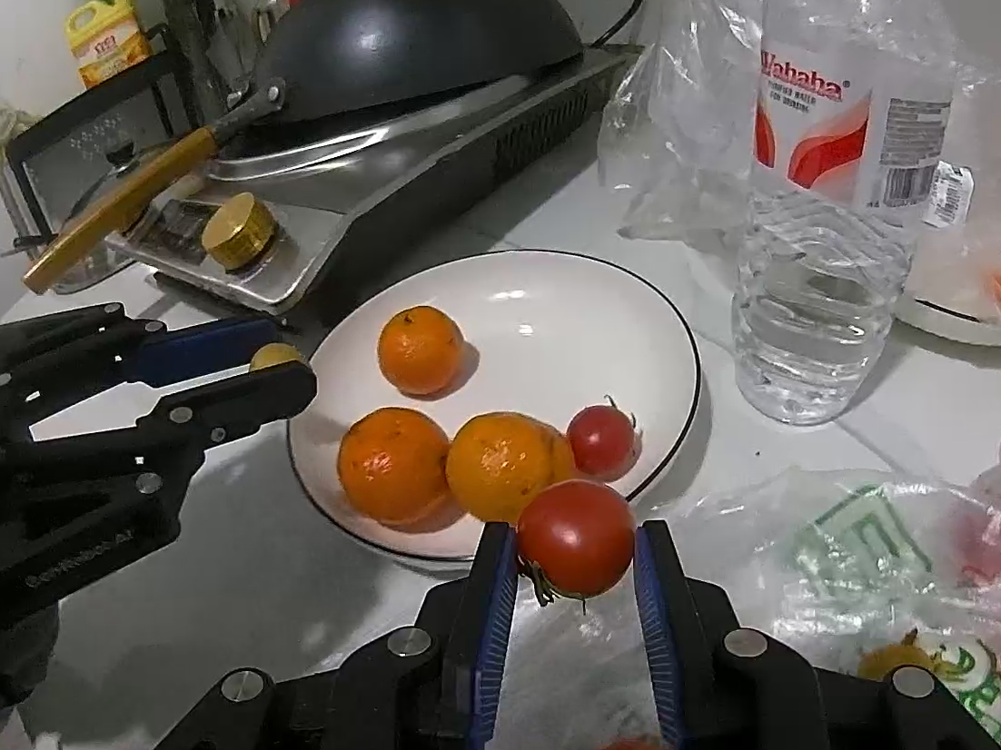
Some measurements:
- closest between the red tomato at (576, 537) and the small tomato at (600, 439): The red tomato.
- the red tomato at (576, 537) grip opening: 2.7 centimetres.
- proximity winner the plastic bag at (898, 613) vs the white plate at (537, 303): The plastic bag.
